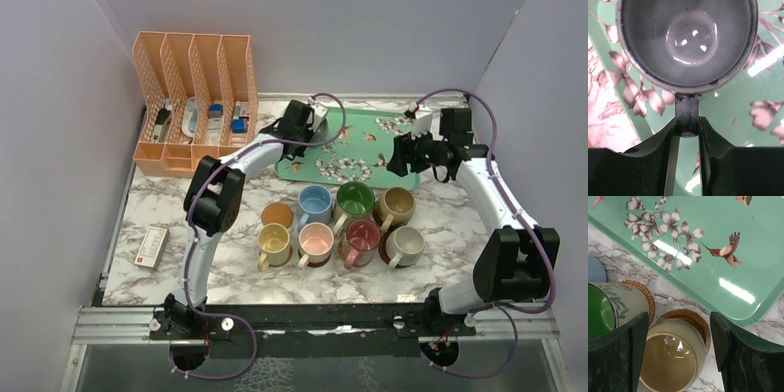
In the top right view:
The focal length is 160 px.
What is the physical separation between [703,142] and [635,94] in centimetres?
13.9

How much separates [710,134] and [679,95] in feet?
0.130

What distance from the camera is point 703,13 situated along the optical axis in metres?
0.125

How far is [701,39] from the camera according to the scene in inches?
5.14

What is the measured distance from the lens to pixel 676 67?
130mm

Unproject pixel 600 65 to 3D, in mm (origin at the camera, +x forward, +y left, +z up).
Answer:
(217, 112, 43)

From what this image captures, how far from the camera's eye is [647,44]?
0.410 feet

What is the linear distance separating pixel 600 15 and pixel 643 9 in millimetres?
124

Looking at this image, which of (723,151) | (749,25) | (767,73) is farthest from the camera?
(767,73)

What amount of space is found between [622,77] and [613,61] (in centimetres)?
2.1

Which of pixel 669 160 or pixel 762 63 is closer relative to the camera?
pixel 669 160

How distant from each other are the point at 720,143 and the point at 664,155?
2.9 cm

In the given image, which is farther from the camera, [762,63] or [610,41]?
[610,41]

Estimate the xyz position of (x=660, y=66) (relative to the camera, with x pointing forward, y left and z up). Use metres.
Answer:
(0.126, 0.020, 0.025)

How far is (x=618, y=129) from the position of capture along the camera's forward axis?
21.6 cm

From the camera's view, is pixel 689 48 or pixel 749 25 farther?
pixel 689 48

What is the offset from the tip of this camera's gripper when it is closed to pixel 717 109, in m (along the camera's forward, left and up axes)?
(0.029, -0.032, 0.008)

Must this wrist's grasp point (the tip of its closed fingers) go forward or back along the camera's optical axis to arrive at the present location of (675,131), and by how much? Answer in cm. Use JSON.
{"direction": "back", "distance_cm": 3.4}

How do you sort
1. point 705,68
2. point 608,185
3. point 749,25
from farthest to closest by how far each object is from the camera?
point 705,68, point 749,25, point 608,185

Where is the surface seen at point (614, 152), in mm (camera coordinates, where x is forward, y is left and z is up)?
(35, 15, -12)

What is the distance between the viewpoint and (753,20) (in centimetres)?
10.0

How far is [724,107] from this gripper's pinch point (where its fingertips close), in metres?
0.049

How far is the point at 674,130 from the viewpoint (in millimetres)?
110

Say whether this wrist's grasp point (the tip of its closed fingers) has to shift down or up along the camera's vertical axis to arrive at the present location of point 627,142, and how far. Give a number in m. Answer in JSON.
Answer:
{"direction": "down", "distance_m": 0.039}

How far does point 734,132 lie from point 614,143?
0.157 m

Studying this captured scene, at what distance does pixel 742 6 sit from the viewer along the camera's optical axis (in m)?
0.105

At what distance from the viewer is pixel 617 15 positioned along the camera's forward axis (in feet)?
0.355
